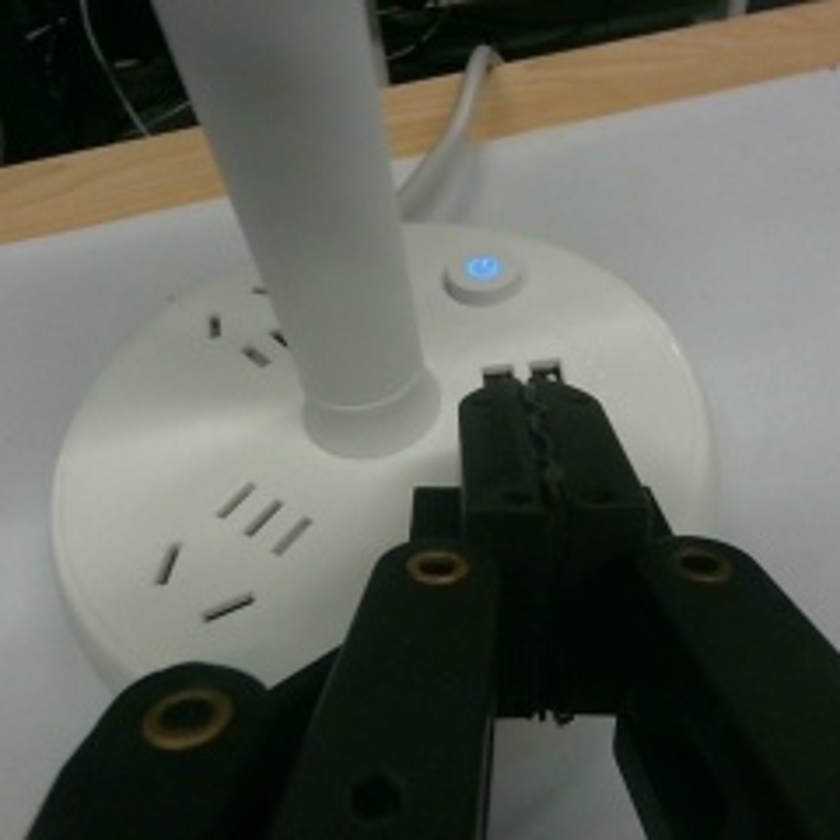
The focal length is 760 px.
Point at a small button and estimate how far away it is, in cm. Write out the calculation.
Pixel: (484, 274)
Edges: (446, 276), (523, 276)
Size in pixels = 523 - 446 = 77 px
True size ~ 1.6 cm
Depth = focal length * true size / size in pixels = 760 * 1.6 / 77 = 15.8 cm
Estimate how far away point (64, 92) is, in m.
1.36
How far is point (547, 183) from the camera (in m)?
0.23
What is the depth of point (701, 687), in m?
0.06
